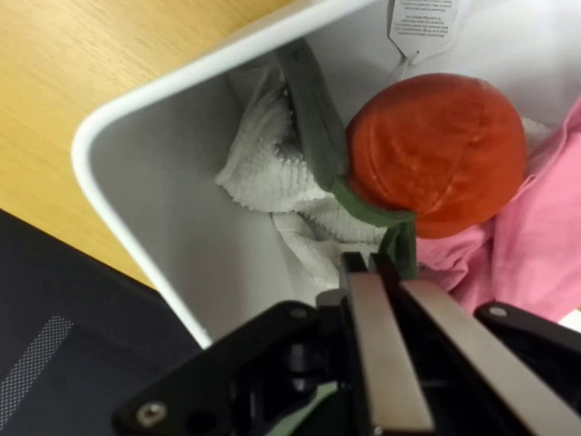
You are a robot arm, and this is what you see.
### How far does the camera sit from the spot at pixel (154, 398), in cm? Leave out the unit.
8

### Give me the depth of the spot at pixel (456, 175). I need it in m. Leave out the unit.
0.17

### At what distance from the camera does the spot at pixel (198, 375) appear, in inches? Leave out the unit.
4

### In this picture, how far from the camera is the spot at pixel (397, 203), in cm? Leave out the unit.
18

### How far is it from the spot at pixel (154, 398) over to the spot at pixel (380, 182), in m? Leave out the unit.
0.12

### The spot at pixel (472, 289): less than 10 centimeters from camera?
No

